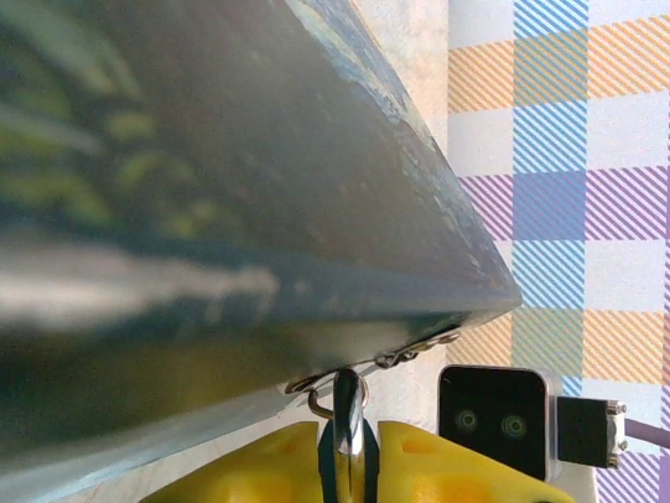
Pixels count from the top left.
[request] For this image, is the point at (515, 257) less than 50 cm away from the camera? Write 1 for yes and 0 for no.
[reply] 0
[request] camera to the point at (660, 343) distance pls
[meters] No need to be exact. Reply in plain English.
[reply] Looking through the camera, the point at (660, 343) is about 0.57 m away.
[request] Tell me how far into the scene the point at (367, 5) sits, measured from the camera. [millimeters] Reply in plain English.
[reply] Looking through the camera, the point at (367, 5) is about 366 mm away.
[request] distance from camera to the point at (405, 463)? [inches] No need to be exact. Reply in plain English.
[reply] The point at (405, 463) is at a depth of 3 in.
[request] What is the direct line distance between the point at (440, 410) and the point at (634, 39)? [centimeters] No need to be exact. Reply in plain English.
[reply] From the point at (440, 410) to the point at (634, 39) it is 60 cm.
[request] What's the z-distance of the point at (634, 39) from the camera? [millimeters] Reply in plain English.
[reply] The distance between the lens and the point at (634, 39) is 581 mm.
